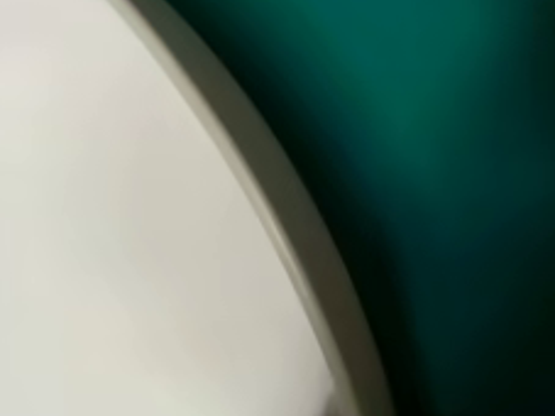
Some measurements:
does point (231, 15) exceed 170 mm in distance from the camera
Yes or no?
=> no
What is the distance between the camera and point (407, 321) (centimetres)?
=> 9.6 cm
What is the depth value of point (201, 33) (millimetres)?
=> 99 mm
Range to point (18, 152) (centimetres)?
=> 11.5 cm
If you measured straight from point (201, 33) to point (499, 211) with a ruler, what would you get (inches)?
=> 1.7 in
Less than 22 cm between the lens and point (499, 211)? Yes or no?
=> yes
